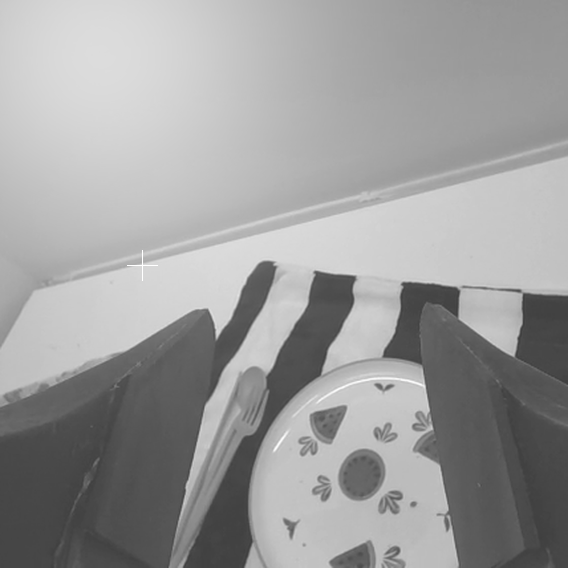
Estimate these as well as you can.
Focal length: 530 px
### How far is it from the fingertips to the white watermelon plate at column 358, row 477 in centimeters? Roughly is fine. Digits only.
32

